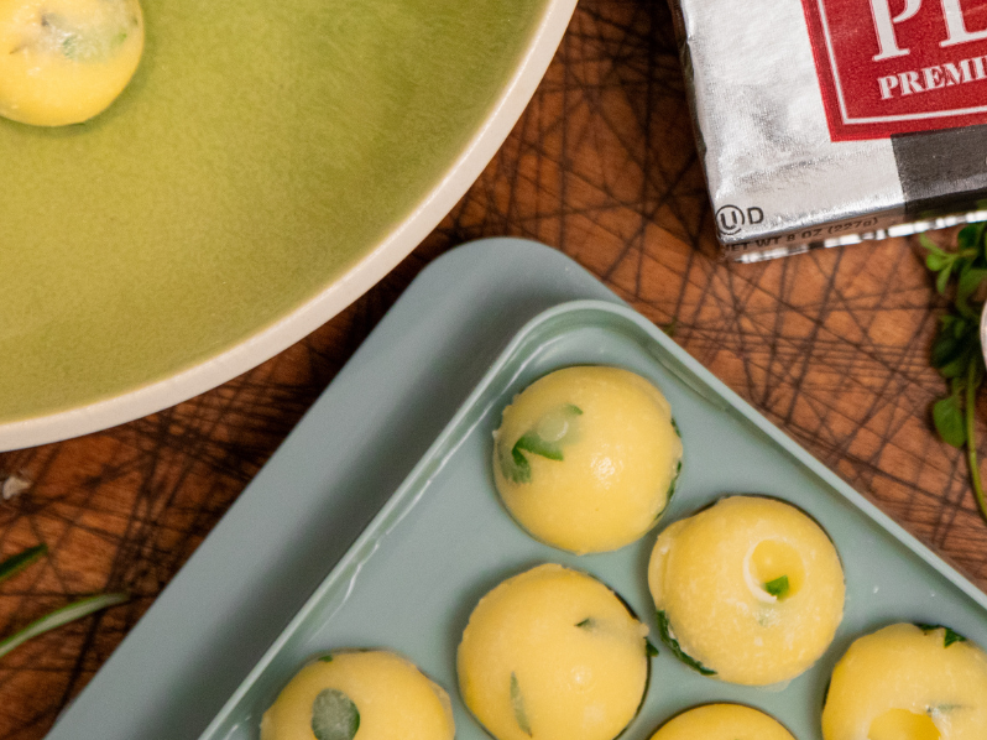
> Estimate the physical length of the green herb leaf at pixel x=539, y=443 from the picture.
Approximately 0.5 in
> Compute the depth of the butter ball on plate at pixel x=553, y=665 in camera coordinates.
Approximately 7.2 in
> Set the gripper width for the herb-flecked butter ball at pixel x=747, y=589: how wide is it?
Approximately 1.0 in
